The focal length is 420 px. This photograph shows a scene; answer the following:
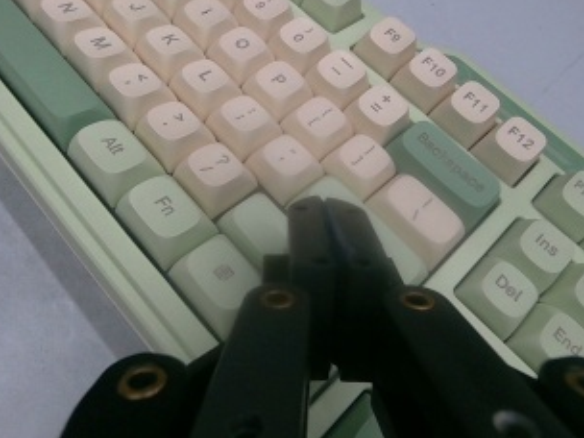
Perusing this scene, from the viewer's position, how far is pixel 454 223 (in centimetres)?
12.0

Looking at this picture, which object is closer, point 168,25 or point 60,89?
point 60,89

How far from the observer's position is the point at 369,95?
13.7 centimetres

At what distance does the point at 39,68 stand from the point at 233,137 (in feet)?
0.197

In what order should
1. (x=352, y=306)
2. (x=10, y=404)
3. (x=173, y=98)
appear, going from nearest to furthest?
(x=352, y=306) → (x=10, y=404) → (x=173, y=98)

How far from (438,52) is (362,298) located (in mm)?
109

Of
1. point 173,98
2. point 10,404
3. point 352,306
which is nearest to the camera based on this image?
point 352,306

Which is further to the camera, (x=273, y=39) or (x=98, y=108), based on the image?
(x=273, y=39)

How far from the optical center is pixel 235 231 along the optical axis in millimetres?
109

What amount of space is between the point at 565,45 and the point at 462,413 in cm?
28.0

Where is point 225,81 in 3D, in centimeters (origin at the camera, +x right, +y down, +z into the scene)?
(-2.1, -4.3, 13.1)

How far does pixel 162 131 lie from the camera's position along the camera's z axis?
0.117m

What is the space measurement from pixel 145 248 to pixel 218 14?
0.088 metres

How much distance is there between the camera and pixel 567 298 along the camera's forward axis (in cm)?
11.6

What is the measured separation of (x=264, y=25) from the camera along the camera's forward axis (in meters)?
0.145

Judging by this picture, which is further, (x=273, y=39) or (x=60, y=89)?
(x=273, y=39)

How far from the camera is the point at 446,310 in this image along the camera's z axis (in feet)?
0.226

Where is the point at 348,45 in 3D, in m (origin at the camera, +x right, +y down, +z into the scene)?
(0.021, -0.065, 0.156)

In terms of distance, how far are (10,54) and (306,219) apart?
0.103 metres

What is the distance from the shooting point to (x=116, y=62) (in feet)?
0.416

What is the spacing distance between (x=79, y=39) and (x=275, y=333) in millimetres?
115

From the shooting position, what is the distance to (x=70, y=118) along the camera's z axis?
11.4cm

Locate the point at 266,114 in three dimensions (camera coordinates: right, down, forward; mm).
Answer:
(-8, -32, 128)
